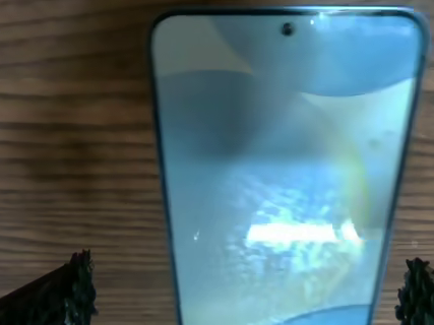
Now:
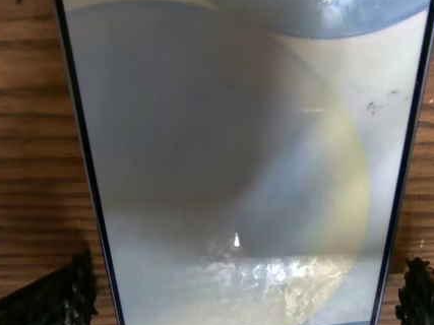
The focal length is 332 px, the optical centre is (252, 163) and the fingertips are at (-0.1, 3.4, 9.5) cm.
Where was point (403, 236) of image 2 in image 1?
[398, 237]
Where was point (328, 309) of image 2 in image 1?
[338, 293]
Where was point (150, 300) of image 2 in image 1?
[200, 281]
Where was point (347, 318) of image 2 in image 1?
[353, 301]
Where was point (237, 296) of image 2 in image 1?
[267, 281]
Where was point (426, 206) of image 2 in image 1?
[418, 215]
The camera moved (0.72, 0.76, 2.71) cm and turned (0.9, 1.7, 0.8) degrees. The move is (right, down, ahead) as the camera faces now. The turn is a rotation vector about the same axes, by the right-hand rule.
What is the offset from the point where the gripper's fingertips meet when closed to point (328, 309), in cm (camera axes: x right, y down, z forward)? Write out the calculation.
In image 1: (338, 293)
Lens distortion: small
Without the rotation = (338, 293) rotated by (-0.9, -1.7, -0.8) degrees = (330, 297)
Shift in y = 297 − 309 = -12 px
Pixels from centre = 297 − 163 = 134 px
Depth = (focal length × move down − pixels from centre × move ahead) ÷ shift = (332 × 0.76 − 134 × 2.71) ÷ (-12) = (252.32 − 363.14) ÷ (-12) = -110.82 ÷ (-12) = 9.2 cm
Right of the camera = (x − centre x) × depth ÷ focal length = (328 − 252) × 9.2 ÷ 332 = 2.1 cm
Down from the camera = (y − centre y) × depth ÷ focal length = (309 − 163) × 9.2 ÷ 332 = 4.0 cm
Offset = (right, down, depth) − fingertips = (2.1, 4.0, 9.2) − (-0.1, 3.4, 9.5) = (2.2, 0.6, -0.3) cm
Between the fingers? maybe
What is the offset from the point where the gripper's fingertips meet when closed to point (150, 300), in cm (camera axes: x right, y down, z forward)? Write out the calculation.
In image 1: (200, 281)
Lens distortion: small
Without the rotation = (200, 281) rotated by (-0.9, -1.7, -0.8) degrees = (191, 288)
Shift in x = 191 − 150 = 41 px
Pixels from centre = 191 − 252 = -61 px
Depth = (focal length × move right − pixels from centre × move ahead) ÷ shift = (332 × 0.72 − (-61) × 2.71) ÷ 41 = (239.04 − (-165.31)) ÷ 41 = 404.35 ÷ 41 = 9.9 cm
Right of the camera = (x − centre x) × depth ÷ focal length = (150 − 252) × 9.9 ÷ 332 = -3.0 cm
Down from the camera = (y − centre y) × depth ÷ focal length = (300 − 163) × 9.9 ÷ 332 = 4.1 cm
Offset = (right, down, depth) − fingertips = (-3.0, 4.1, 9.9) − (-0.1, 3.4, 9.5) = (-2.9, 0.7, 0.4) cm
Between the fingers? maybe
